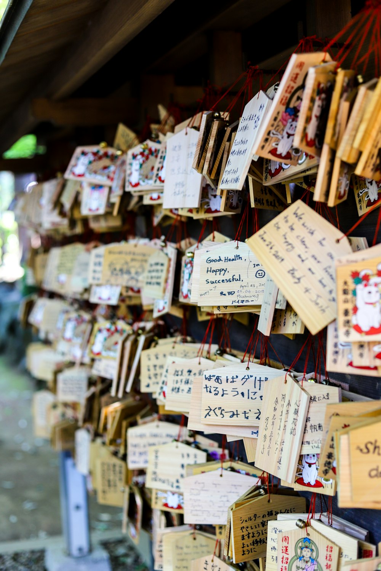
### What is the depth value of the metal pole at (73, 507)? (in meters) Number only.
3.060

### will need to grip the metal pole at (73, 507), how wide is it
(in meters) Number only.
0.096

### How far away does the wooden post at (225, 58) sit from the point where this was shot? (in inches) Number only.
73.5

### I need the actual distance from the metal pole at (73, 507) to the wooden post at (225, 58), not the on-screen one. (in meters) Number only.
1.883

